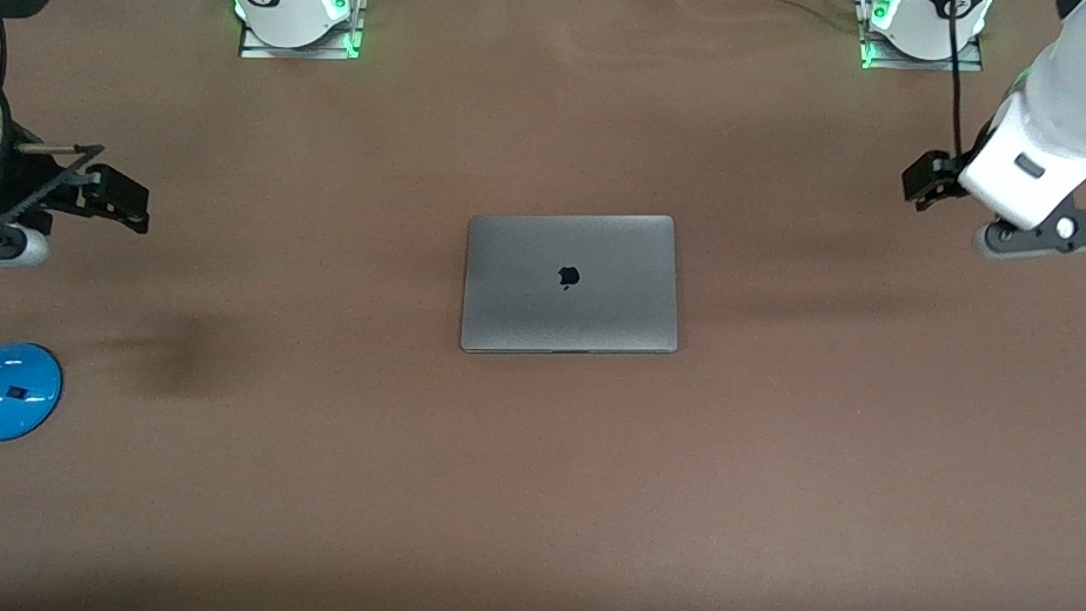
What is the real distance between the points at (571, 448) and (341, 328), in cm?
37.6
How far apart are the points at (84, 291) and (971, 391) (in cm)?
128.4
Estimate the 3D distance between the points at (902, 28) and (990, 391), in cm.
58.8
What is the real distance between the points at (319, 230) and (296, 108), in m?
0.22
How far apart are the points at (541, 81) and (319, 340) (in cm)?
52.9
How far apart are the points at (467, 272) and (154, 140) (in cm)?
55.8
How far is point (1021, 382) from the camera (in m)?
1.08
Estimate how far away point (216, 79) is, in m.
1.24
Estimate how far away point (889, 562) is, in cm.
100.0
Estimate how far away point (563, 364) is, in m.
1.09
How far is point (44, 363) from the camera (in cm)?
108.2
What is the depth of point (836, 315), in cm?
110.9
